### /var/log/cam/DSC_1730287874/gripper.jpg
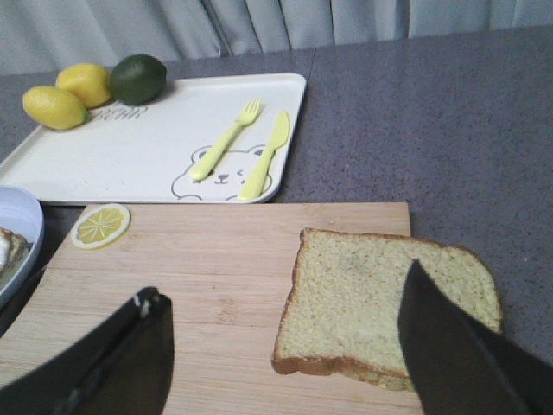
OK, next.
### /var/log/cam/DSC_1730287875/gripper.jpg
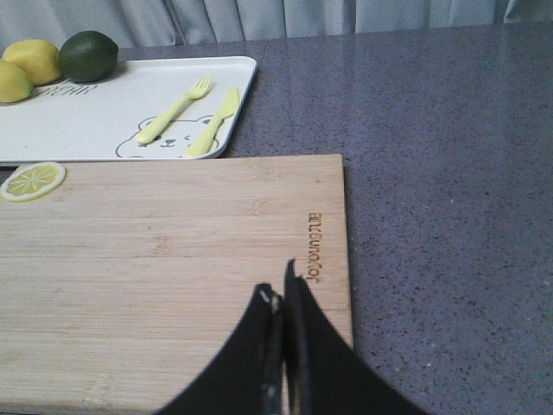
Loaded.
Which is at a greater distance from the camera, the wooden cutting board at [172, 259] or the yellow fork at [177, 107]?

the yellow fork

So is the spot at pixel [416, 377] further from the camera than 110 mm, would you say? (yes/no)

yes

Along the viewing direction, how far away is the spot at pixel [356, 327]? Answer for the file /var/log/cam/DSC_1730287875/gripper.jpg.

274 mm

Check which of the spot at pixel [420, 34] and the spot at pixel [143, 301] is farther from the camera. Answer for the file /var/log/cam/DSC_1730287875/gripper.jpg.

the spot at pixel [420, 34]

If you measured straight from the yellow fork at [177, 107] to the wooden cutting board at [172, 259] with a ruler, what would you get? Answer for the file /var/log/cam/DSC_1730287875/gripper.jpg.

261 mm

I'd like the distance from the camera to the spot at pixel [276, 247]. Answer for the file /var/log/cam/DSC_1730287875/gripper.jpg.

314 mm

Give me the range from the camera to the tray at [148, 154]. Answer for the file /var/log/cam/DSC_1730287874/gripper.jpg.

530 mm

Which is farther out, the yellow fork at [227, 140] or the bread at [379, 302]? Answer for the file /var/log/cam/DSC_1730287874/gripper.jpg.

the yellow fork

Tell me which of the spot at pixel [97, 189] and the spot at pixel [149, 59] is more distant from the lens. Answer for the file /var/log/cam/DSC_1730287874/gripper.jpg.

the spot at pixel [149, 59]

